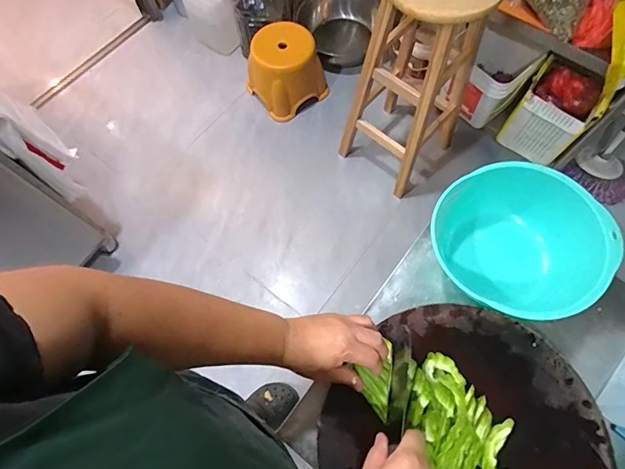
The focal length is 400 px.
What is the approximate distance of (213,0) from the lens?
149.9 cm

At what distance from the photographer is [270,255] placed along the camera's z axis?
4.475 feet

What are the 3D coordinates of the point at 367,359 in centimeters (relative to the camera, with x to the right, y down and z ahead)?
(6.1, 13.9, 44.5)

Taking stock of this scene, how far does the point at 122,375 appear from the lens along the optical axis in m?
0.24

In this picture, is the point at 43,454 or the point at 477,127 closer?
the point at 43,454

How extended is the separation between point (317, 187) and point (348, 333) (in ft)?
3.46

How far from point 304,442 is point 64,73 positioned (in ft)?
5.94

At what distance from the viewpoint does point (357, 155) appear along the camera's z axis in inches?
58.99

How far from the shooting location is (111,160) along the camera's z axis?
1.60m

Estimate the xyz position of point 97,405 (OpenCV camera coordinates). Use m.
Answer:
(-0.113, 0.090, 0.210)

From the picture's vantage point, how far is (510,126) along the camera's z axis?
1.32 m

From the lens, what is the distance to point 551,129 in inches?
48.29

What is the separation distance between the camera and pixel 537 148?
4.264ft

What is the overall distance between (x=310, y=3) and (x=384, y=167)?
0.75 metres

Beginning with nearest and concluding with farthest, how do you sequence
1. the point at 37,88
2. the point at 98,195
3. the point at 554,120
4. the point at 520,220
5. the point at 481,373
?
the point at 481,373 → the point at 520,220 → the point at 554,120 → the point at 98,195 → the point at 37,88

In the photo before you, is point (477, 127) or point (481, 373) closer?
point (481, 373)

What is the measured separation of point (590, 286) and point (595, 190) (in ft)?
3.59

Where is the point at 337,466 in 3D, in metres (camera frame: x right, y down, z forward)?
(0.029, 0.273, 0.472)

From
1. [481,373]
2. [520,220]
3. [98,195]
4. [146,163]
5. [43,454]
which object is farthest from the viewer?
[146,163]

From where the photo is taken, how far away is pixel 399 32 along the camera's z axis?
3.624ft

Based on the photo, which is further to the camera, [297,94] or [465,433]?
[297,94]

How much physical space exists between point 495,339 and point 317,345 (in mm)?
252

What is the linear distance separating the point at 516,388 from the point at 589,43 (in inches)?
37.24
